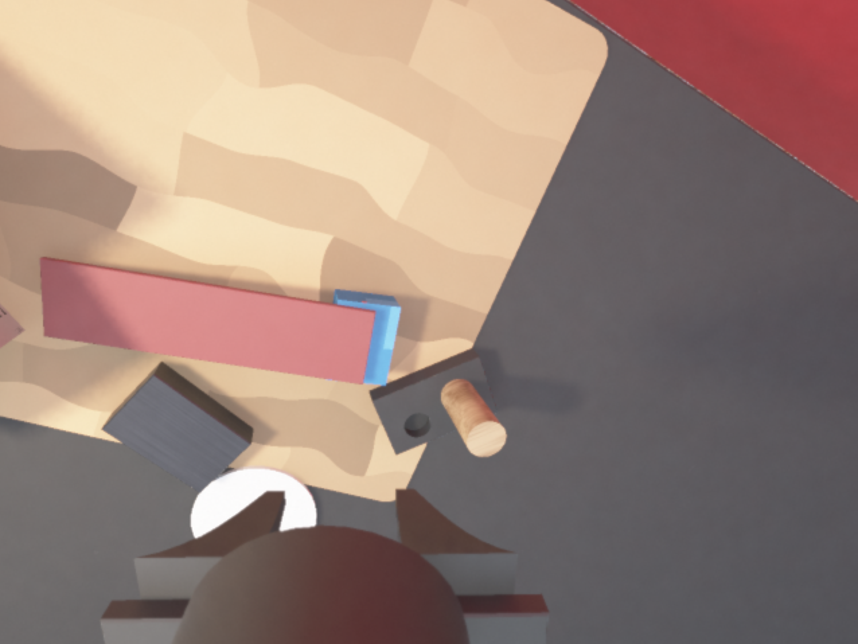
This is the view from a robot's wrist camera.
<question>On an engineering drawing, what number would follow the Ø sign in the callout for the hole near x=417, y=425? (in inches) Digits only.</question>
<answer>0.7</answer>
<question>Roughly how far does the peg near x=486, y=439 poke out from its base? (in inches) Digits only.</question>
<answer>2.2</answer>
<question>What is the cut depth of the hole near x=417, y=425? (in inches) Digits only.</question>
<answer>0.4</answer>
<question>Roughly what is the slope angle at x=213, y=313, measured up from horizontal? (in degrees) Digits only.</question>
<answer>8</answer>
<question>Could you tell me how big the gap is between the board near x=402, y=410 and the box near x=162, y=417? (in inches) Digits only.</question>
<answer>3.2</answer>
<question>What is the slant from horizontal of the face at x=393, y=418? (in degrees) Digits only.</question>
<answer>0</answer>
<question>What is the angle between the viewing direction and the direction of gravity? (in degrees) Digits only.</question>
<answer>24</answer>
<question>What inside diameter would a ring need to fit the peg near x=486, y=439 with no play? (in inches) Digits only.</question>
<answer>0.9</answer>
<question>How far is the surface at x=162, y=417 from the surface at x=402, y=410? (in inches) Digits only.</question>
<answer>6.0</answer>
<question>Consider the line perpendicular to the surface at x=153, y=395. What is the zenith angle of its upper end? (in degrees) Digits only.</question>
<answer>0</answer>
